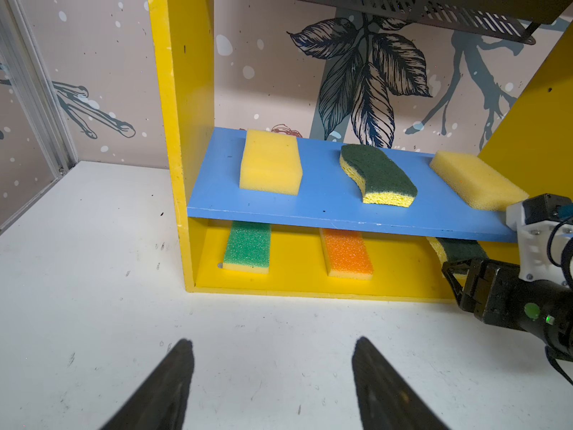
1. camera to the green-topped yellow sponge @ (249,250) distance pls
Maybe 363 millimeters.
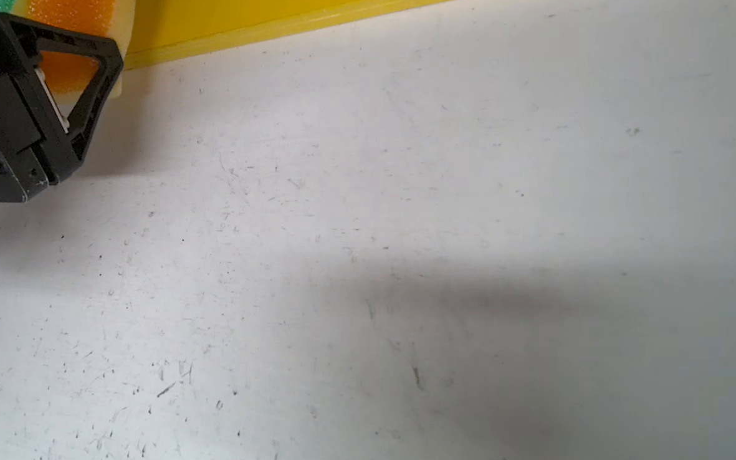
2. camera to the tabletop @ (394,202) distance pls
Maybe 200 millimeters.
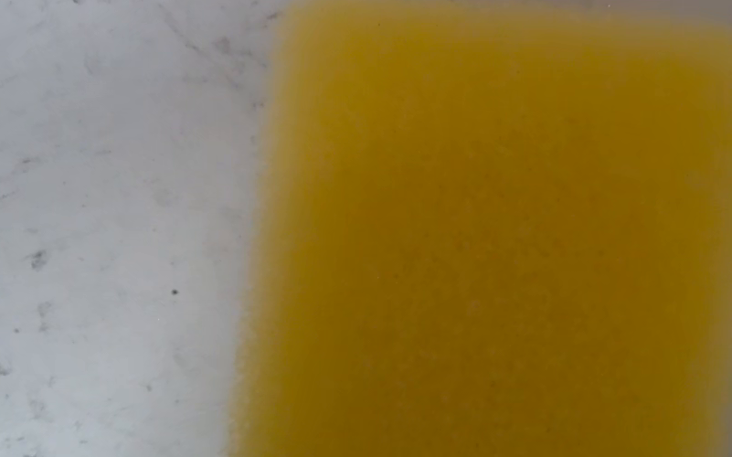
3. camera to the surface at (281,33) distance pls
Maybe 124 millimeters.
